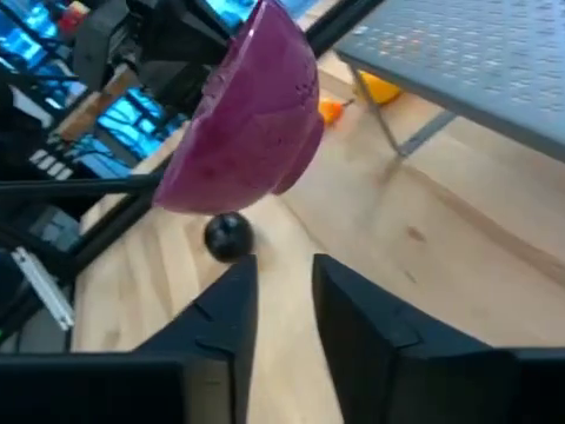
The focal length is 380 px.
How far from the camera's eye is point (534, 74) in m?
0.191

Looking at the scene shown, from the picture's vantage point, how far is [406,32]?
27.1 centimetres

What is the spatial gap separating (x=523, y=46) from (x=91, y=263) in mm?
668

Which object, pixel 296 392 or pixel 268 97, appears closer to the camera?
pixel 268 97

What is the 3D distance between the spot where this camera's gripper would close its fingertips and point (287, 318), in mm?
260

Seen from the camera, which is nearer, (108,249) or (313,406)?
(313,406)

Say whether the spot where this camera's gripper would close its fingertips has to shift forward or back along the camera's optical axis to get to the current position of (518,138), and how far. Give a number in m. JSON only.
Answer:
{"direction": "forward", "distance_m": 0.078}

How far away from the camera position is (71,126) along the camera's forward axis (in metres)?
1.442

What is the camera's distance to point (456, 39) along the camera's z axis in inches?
9.38

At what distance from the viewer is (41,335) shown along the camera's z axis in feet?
1.989

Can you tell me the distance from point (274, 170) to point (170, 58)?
0.503 feet

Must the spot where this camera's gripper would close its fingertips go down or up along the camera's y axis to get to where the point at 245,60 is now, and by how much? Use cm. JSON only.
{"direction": "up", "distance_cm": 8.8}

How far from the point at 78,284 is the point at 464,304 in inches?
23.50

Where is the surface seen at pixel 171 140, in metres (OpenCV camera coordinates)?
(-0.219, -0.140, 0.741)

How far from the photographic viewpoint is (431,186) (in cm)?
35.5

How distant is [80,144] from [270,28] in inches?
68.82

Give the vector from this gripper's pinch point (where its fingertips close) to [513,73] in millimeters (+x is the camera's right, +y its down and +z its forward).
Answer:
(112, -87, 89)

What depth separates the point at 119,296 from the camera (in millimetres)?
541

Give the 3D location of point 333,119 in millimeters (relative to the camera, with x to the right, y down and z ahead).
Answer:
(64, -117, 493)

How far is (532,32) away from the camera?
0.207 metres

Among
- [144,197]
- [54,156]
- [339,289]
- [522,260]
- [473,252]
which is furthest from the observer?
[54,156]

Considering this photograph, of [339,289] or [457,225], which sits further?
[457,225]

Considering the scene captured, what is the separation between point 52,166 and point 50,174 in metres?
0.038

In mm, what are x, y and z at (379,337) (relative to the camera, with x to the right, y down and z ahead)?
(16, 21, 64)

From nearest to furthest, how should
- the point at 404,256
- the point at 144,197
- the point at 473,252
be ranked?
the point at 473,252, the point at 404,256, the point at 144,197

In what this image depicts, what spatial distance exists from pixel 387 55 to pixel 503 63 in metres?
0.081

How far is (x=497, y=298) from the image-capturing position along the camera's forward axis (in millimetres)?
273
